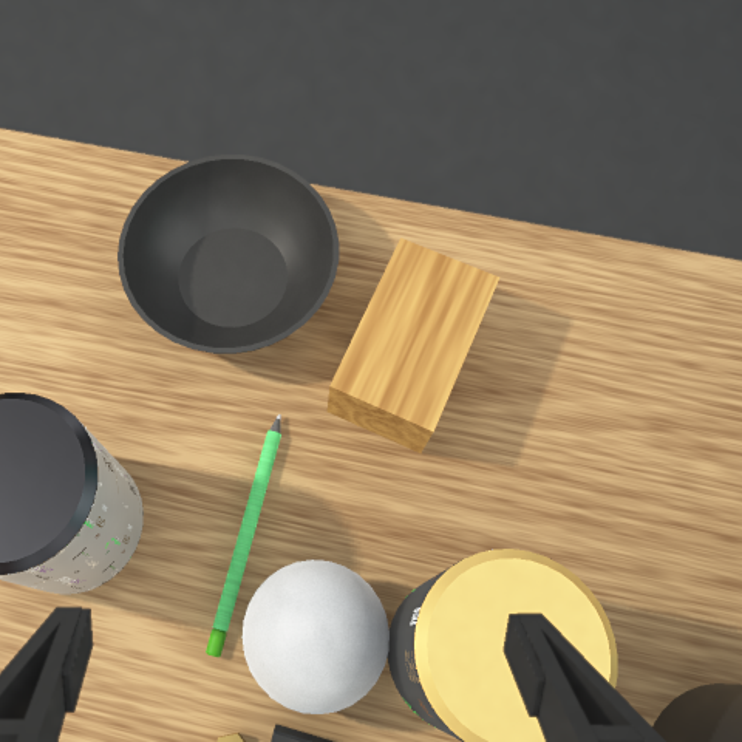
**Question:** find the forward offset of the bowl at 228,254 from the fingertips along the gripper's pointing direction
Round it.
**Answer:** Around 14 in to go.

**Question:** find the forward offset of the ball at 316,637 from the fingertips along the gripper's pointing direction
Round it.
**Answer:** Around 7 in to go.

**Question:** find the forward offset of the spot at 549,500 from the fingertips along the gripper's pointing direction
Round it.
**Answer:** Around 10 in to go.

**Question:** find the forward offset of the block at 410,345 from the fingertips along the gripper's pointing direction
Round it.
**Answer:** Around 11 in to go.

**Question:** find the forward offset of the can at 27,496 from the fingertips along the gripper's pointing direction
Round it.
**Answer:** Around 7 in to go.

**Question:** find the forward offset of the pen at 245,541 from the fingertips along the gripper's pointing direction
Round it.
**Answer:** Around 10 in to go.

